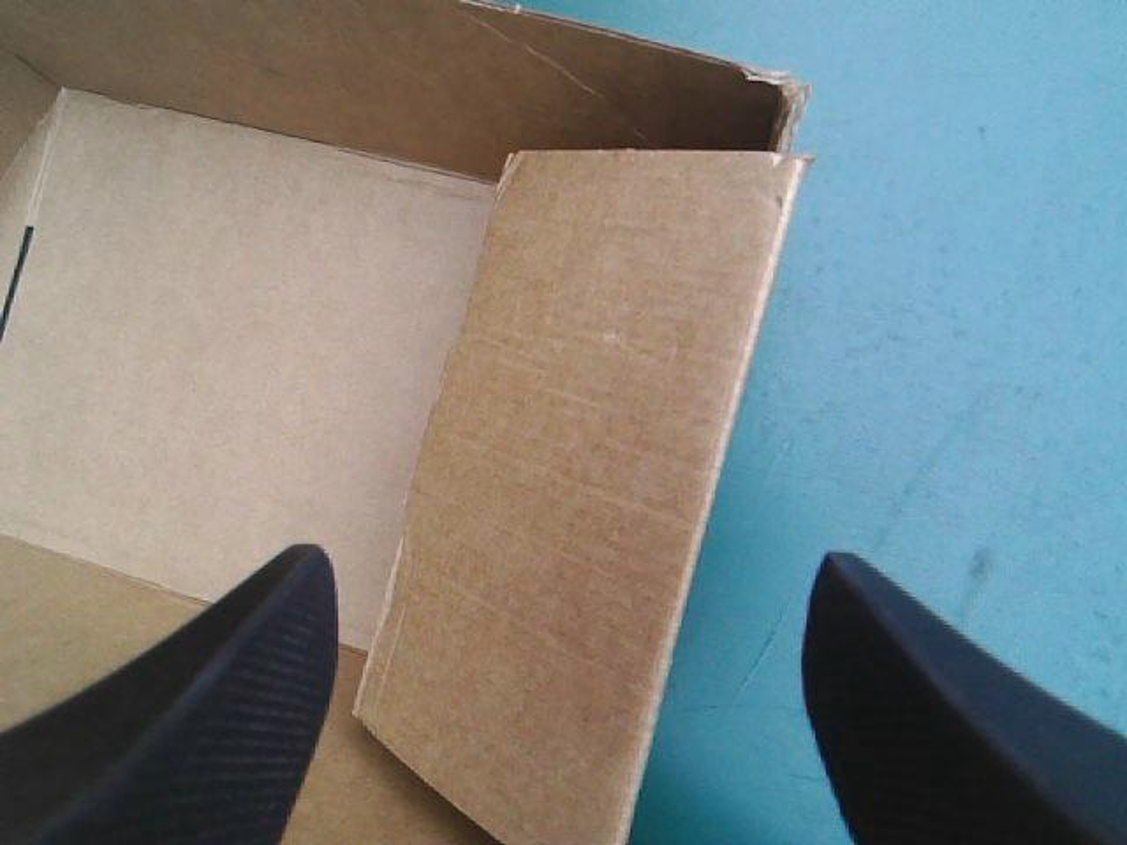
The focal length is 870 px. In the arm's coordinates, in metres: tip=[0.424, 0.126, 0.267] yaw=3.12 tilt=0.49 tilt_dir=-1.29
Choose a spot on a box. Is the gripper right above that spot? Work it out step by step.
Box: at (393, 282)
Going straight down, the gripper lands at: (644, 528)
Gap right in the image ≈ -0.093 m
Gap up in the image ≈ 0.087 m
Image right, in the arm's axes = (cos(yaw), sin(yaw)) = (cos(3.12), sin(3.12)) = (-1.000, 0.022)
Image up, in the arm's axes = (-sin(yaw), cos(yaw)) = (-0.022, -1.000)
Move = gap right * image right + gap up * image up = -0.093 * (-1.000, 0.022) + 0.087 * (-0.022, -1.000) = (0.091, -0.089) m
Target = tip + move = (0.424, 0.126) + (0.091, -0.089) = (0.515, 0.037) m
Length of the move = sqrt(0.091^2 + (-0.089)^2) = 0.127 m
Lined up (within 0.02 m)? 0.127 >= 0.02, so no
